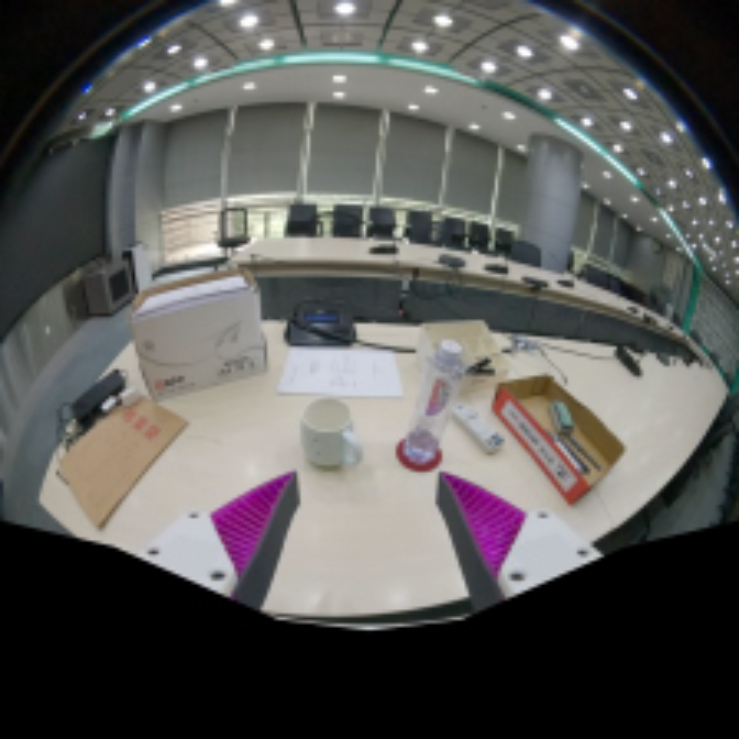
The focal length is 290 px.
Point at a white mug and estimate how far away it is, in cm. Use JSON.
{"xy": [328, 433], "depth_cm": 43.0}
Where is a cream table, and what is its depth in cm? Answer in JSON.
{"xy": [364, 529], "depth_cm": 39.4}
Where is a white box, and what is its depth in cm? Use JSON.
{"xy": [199, 331], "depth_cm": 53.7}
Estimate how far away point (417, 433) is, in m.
0.478
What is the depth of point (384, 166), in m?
4.317
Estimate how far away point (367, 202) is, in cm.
466.3
